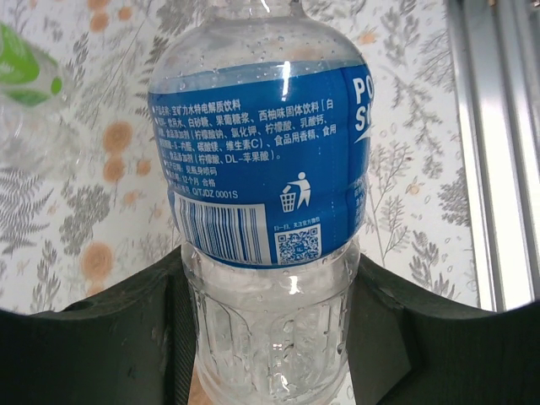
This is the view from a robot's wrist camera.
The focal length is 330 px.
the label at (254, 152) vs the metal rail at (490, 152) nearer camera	label
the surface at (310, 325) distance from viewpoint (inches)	4
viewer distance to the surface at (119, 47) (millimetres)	422
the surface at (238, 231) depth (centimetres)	8
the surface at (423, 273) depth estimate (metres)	0.29
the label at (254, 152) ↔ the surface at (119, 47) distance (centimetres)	44
